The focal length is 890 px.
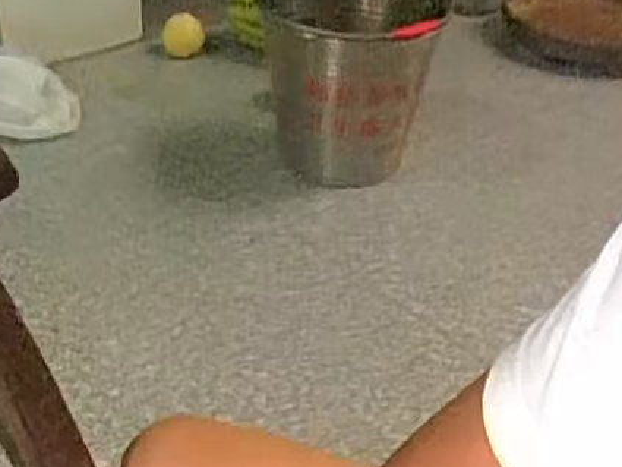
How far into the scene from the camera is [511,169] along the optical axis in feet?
5.299

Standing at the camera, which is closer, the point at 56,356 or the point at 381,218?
the point at 56,356

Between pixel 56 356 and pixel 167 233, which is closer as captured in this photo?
pixel 56 356

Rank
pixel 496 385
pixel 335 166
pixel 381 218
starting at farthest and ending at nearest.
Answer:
1. pixel 335 166
2. pixel 381 218
3. pixel 496 385

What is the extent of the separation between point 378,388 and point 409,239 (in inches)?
13.94

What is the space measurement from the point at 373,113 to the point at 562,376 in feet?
4.072

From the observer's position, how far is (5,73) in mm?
1388

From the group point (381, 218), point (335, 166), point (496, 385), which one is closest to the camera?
point (496, 385)

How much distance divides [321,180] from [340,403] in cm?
59.1

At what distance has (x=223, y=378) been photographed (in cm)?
112.9

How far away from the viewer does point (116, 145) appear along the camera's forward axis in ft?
4.899

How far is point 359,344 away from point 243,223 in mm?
274

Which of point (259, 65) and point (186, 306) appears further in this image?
point (259, 65)

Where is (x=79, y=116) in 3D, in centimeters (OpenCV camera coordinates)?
(-38.8, -19.3, 149.1)

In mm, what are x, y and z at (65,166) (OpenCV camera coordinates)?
(-394, -105, 1420)

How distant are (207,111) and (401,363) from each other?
0.749 m

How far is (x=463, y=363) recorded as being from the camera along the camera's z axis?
1.220 meters

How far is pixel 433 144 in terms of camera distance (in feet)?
5.226

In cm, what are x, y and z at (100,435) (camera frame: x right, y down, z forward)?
(-24.7, 23.7, 102.1)

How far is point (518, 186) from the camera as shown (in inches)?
63.10

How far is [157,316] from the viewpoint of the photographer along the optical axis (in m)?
1.195

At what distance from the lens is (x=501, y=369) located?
357 millimetres

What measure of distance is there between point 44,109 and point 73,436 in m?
1.077
